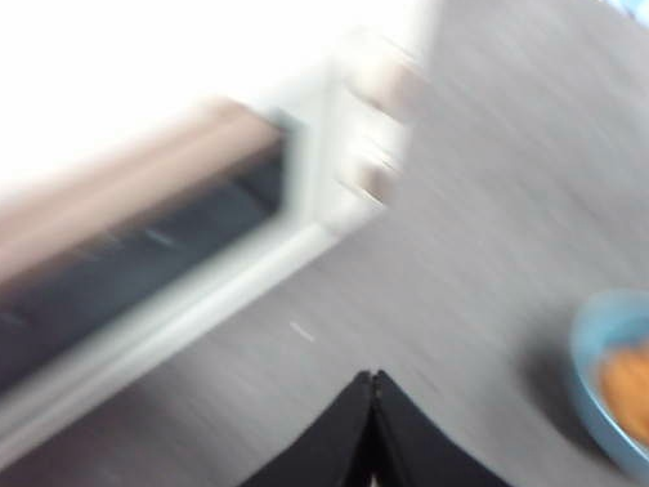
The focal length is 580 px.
### find the forward offset of the blue bowl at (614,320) from the fingertips along the approach axis
Give it in centimetres. Leave out the unit.
27.4

### The gripper must shift which way to line up with the blue bowl, left or right?
right

